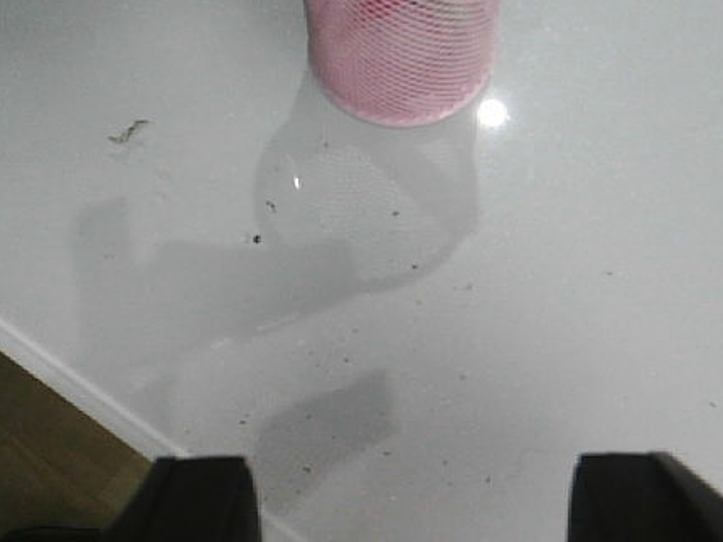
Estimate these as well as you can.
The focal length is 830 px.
<question>How far back from the surface at 526,128 is the surface at 34,485 along the optical axis? Roughly is fine.</question>
<answer>29 inches</answer>
<question>Find the distance between the surface at 179,142 and the camera. Roughly is fine.</question>
<answer>14 inches</answer>
<question>I'd like the distance from the camera to the surface at 447,260. Roughly is fine.</question>
<answer>13 inches</answer>
<question>Camera-to-surface at 575,403 range? Roughly is fine.</question>
<answer>12 inches</answer>
